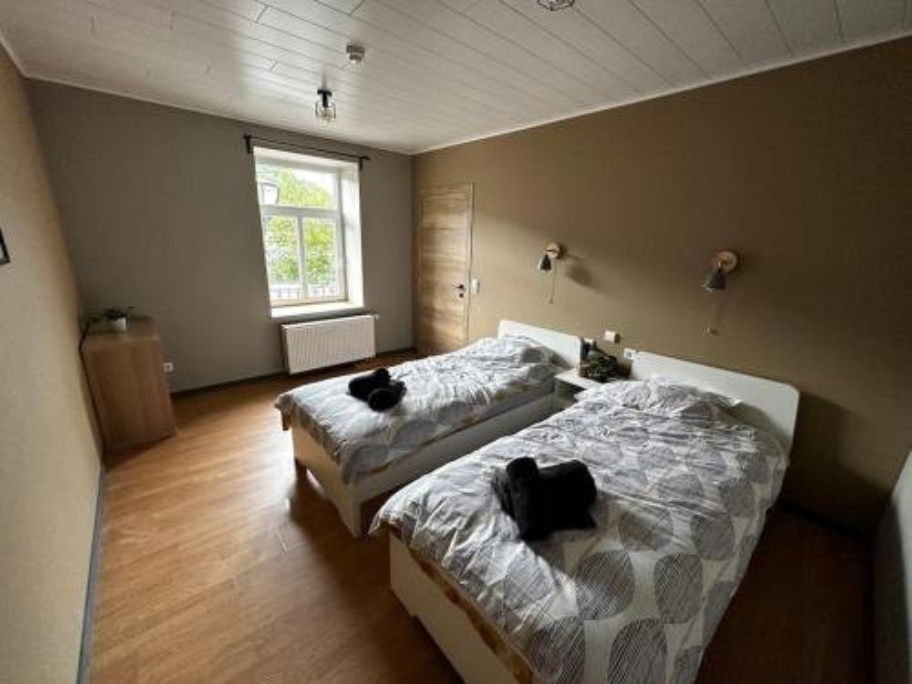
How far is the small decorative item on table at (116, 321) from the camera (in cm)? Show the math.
Opposite edges: (103, 318), (128, 318)
Physical size ≈ 18.5 cm
Size in the image = 128 - 103 = 25 px
Focal length ≈ 370 px
Distance from the camera = focal length · physical size / size in the image = 370 · 18.5 / 25 = 273.8 cm
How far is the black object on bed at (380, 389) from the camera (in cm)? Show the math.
Opposite edges: (354, 377), (397, 405)
Physical size ≈ 31.7 cm
Size in the image = √((397 - 354)² + (405 - 377)²) = 51 px
Distance from the camera = focal length · physical size / size in the image = 370 · 31.7 / 51 = 230.0 cm
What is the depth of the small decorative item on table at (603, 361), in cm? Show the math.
Opposite edges: (579, 367), (621, 367)
Physical size ≈ 32.3 cm
Size in the image = 621 - 579 = 42 px
Distance from the camera = focal length · physical size / size in the image = 370 · 32.3 / 42 = 284.5 cm
